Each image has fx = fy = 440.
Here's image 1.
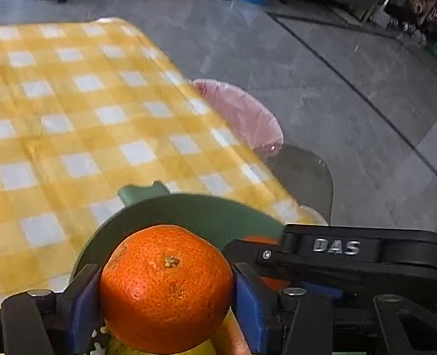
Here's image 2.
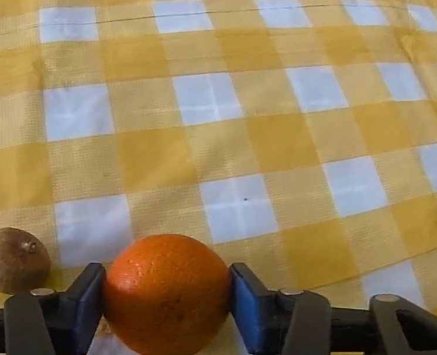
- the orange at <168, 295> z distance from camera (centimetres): 13
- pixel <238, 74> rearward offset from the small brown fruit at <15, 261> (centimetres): 8
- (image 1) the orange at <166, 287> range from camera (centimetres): 12
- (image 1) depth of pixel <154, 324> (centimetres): 12
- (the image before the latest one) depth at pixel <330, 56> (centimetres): 228
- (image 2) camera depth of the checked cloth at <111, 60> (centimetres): 21
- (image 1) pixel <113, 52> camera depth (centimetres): 52
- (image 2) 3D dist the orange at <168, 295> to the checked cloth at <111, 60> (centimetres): 13
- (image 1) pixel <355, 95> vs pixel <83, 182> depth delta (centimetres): 166
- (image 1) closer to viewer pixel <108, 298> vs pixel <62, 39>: pixel <108, 298>
